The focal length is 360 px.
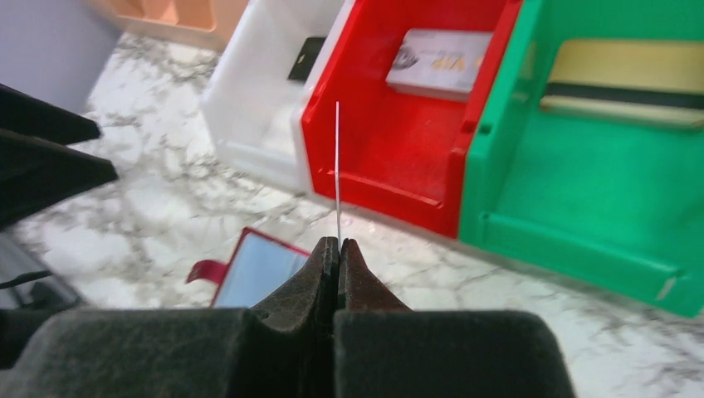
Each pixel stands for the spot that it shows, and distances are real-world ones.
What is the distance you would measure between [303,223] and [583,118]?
0.762 ft

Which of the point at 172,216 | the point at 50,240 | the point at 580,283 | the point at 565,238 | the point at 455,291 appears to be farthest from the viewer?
the point at 50,240

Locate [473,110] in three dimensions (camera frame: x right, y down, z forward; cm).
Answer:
(6.7, -5.1, 20.2)

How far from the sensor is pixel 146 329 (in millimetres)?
32

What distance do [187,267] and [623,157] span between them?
38.8 centimetres

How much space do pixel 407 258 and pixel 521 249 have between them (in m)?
0.087

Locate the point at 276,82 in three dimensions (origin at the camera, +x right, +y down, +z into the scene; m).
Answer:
(-0.081, -0.124, 0.376)

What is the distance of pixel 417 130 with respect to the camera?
0.975ft

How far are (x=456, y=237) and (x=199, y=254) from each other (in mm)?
266

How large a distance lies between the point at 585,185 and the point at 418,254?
0.121 meters

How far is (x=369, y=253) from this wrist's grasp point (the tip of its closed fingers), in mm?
143

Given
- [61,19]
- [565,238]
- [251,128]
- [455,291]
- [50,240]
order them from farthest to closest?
[61,19] → [50,240] → [251,128] → [455,291] → [565,238]

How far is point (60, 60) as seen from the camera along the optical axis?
1.880ft

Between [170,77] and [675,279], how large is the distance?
1.847ft

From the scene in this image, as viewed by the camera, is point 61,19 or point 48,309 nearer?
point 48,309

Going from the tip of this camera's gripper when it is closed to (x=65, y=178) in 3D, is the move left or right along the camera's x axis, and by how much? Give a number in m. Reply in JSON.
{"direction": "left", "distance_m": 0.157}

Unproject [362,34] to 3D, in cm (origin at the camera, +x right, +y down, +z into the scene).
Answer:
(0.6, -12.7, 27.4)

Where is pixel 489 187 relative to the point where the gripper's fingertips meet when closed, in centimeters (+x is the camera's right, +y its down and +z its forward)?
(8.6, -2.7, 6.5)

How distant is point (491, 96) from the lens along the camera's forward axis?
198 mm

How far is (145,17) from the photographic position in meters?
0.549

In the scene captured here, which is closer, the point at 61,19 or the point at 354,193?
the point at 354,193

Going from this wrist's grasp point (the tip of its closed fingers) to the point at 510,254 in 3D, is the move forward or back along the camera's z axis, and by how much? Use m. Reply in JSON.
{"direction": "forward", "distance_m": 0.069}

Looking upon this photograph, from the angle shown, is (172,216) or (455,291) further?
(172,216)

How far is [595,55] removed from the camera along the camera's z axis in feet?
0.798

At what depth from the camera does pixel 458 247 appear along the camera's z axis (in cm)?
26.0

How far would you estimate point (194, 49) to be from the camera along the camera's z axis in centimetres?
49.1

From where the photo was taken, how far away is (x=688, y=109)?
21.3 centimetres
